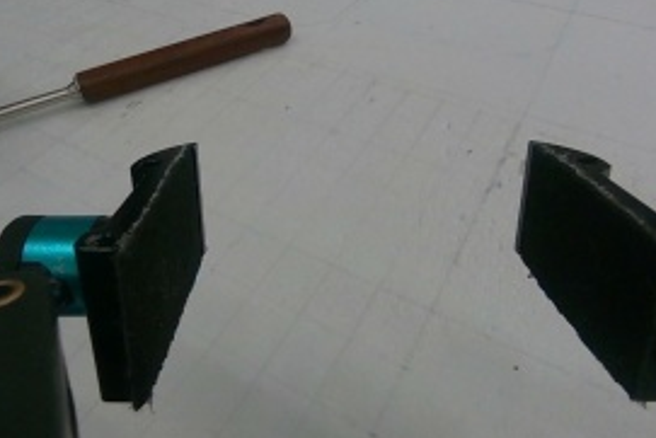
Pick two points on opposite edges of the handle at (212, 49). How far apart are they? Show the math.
True span ~ 12.3 cm
Endpoints: (80, 89), (289, 26)
Span in pixels = sqrt((289 - 80)**2 + (89 - 26)**2) = 218 px
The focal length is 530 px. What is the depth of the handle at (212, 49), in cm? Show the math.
Distance from the camera = focal length * true span / span in pixels = 530 * 12.3 / 218 = 29.9 cm
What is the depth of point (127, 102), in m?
0.284
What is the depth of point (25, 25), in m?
0.356
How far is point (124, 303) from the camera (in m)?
0.068
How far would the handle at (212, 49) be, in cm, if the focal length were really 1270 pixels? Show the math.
Distance from the camera = focal length * true span / span in pixels = 1270 * 12.3 / 218 = 71.7 cm
